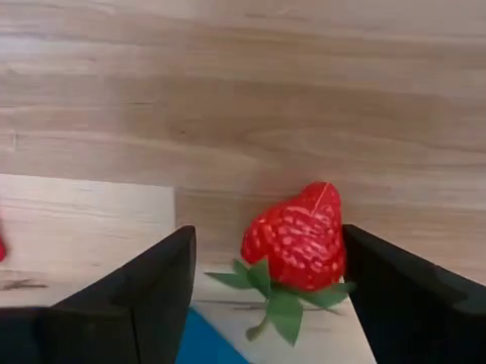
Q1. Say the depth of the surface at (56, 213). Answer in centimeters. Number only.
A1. 11.7

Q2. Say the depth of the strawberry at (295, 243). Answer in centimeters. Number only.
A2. 9.5

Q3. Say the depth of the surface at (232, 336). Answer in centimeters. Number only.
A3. 14.1

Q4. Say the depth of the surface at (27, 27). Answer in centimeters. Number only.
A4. 9.0

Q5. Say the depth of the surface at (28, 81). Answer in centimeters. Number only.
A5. 9.7

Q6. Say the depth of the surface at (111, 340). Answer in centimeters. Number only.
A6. 5.1

